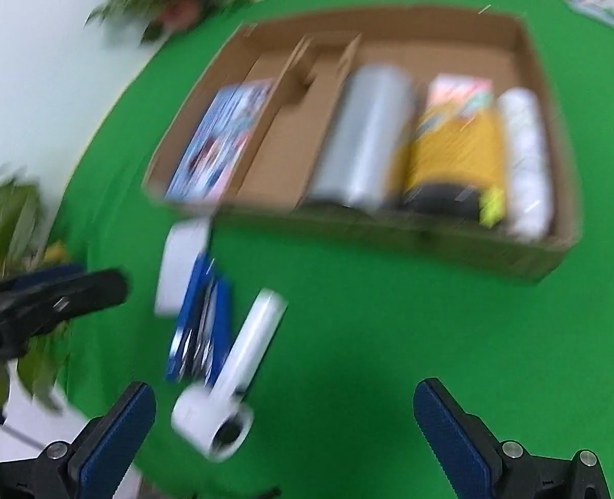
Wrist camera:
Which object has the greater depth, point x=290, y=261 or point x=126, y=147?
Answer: Point x=126, y=147, I'd say.
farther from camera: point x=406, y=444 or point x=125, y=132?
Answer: Point x=125, y=132 is the farther one.
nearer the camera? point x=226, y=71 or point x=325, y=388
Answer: Should be point x=325, y=388.
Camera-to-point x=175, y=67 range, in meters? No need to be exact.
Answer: I'd say 0.68 meters.
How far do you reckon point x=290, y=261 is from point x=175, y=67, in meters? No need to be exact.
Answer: roughly 0.69 meters
